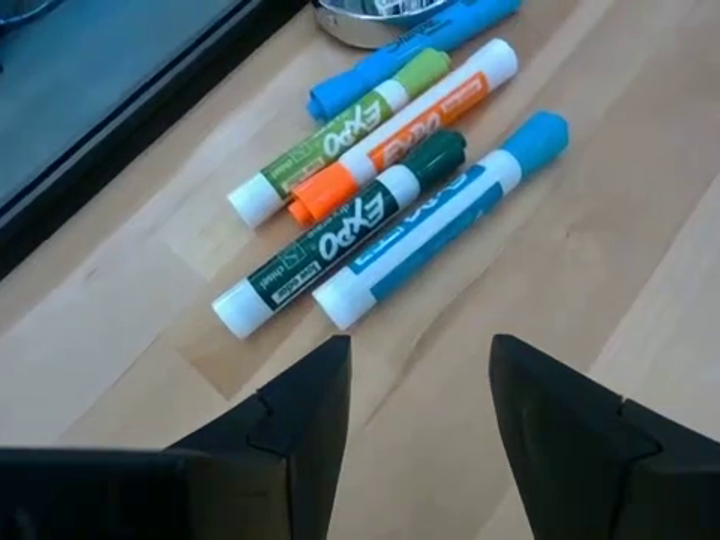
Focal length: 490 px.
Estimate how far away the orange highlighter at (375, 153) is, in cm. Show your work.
Real size ≈ 12.2 cm
Edge pixels: (292, 216), (512, 51)
Size in the image = √((512 - 292)² + (216 - 51)²) = 275 px
Distance from the camera = focal length · real size / size in the image = 490 · 12.2 / 275 = 21.7 cm
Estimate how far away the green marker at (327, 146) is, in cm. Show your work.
Real size ≈ 11.9 cm
Edge pixels: (238, 213), (448, 58)
Size in the image = √((448 - 238)² + (213 - 58)²) = 261 px
Distance from the camera = focal length · real size / size in the image = 490 · 11.9 / 261 = 22.3 cm
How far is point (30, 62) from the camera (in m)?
1.987
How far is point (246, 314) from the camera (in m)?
0.179
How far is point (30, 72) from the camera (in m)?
1.948
